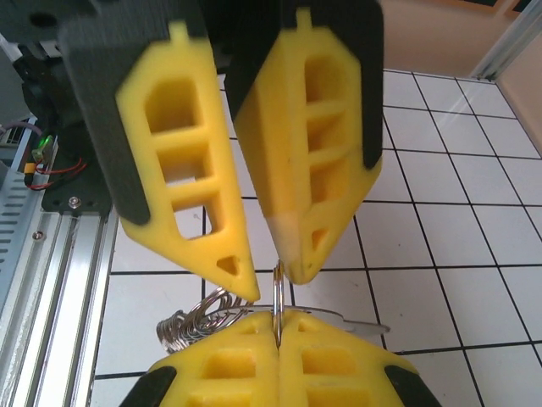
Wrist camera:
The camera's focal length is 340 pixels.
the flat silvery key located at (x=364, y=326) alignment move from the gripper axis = 4.1 inches to the right / 8.6 inches down
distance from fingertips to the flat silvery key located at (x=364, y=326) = 12.7 inches
